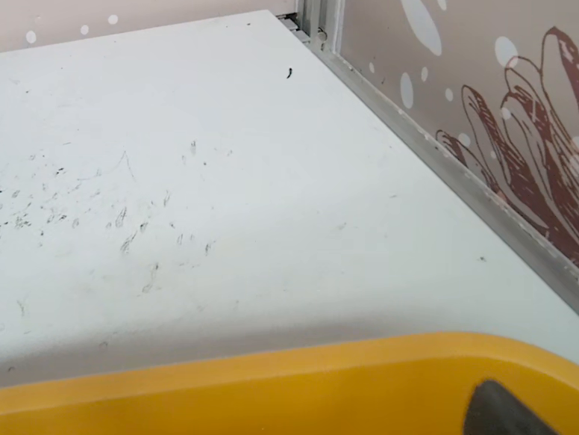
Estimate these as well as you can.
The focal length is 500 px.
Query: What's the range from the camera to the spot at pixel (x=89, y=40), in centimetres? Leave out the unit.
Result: 43.3
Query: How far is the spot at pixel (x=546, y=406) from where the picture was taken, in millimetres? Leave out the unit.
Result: 163
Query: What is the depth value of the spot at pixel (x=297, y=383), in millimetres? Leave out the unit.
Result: 153
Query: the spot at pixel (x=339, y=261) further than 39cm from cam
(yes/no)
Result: No
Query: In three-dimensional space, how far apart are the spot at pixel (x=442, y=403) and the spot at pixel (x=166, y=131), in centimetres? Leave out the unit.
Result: 24.5
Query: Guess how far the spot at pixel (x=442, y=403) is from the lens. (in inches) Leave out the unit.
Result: 6.6
